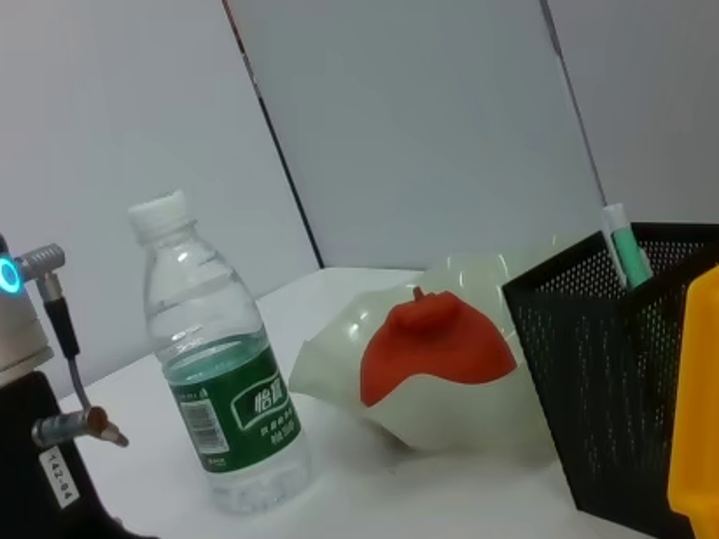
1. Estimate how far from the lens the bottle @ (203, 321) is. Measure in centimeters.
56.2 centimeters
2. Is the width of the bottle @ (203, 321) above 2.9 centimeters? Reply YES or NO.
YES
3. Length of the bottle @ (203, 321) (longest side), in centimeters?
17.6 centimeters
